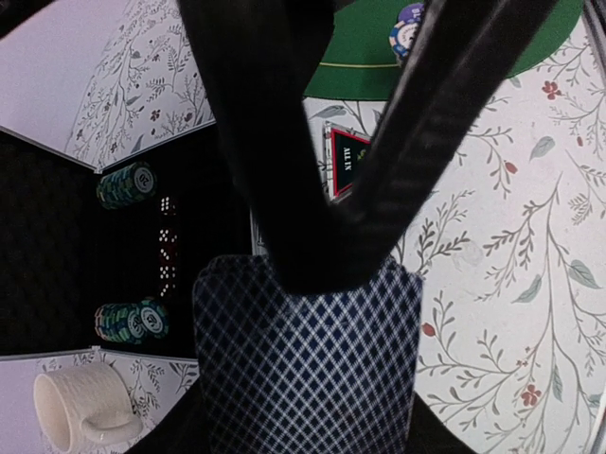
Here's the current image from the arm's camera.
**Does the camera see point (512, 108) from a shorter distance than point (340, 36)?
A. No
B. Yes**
B. Yes

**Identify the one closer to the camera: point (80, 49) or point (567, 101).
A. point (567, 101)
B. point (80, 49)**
A. point (567, 101)

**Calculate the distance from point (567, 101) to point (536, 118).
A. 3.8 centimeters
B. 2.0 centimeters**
A. 3.8 centimeters

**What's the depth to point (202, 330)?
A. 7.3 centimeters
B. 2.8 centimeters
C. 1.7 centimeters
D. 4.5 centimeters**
A. 7.3 centimeters

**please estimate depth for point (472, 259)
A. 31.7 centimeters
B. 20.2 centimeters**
B. 20.2 centimeters

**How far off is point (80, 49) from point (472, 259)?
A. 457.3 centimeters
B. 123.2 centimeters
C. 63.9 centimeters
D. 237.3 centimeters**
C. 63.9 centimeters

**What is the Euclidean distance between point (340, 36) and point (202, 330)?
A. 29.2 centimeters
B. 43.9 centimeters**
A. 29.2 centimeters

